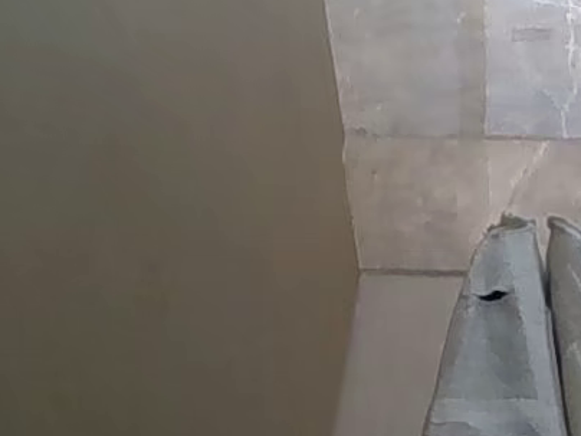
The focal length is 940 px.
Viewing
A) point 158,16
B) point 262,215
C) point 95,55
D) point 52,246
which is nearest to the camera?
point 52,246

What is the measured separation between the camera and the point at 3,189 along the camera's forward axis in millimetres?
351

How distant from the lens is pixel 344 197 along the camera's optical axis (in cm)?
97.3

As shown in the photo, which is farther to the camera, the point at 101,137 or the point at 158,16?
the point at 158,16

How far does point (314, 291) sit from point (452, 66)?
0.62 metres

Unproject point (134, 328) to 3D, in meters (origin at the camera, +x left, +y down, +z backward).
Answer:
(0.071, 0.053, -0.456)

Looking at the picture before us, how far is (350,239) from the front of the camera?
1009mm

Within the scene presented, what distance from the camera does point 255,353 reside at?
65.7 centimetres

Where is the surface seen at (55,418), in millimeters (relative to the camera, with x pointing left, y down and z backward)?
(89, 78, -380)

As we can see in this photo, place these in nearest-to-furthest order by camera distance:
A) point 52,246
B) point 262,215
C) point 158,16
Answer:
1. point 52,246
2. point 158,16
3. point 262,215

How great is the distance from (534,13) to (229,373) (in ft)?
3.30

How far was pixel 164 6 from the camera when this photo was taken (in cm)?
50.2

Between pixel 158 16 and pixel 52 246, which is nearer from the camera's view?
pixel 52 246

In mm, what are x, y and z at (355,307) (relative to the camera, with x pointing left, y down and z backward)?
(-73, 99, -1027)

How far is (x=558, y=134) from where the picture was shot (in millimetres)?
1199

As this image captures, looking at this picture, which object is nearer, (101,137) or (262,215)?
(101,137)

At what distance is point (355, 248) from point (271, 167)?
37.1 centimetres

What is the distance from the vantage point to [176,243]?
51.3cm

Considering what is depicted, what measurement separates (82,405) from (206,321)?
0.519ft

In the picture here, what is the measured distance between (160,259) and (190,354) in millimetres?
67

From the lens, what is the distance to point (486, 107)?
49.72 inches

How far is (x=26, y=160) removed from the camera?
1.203ft

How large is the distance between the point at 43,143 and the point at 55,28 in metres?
0.05
